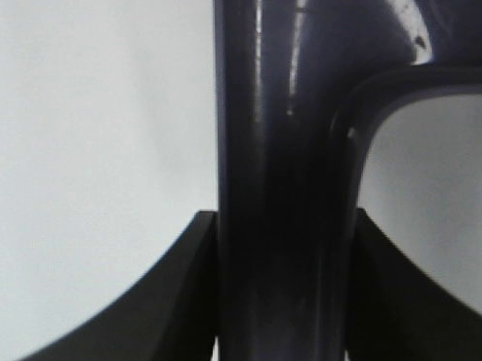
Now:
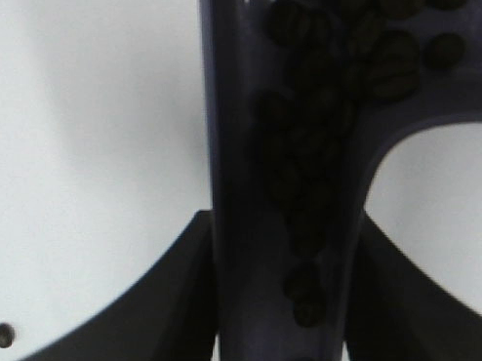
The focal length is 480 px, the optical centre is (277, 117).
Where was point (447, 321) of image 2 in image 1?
on the gripper
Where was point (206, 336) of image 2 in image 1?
on the gripper
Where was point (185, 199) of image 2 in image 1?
[385, 164]
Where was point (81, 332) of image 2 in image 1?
on the gripper
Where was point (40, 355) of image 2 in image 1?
on the gripper
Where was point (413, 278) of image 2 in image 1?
on the gripper
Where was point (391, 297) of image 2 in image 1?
on the gripper
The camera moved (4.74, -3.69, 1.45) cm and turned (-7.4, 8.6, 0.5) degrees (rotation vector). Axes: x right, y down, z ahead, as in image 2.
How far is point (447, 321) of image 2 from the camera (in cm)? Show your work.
In image 1: it moves with the camera, so can't triangulate
Estimated depth ~ 7.2 cm
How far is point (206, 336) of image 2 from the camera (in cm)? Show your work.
In image 1: it moves with the camera, so can't triangulate
Estimated depth ~ 9.9 cm
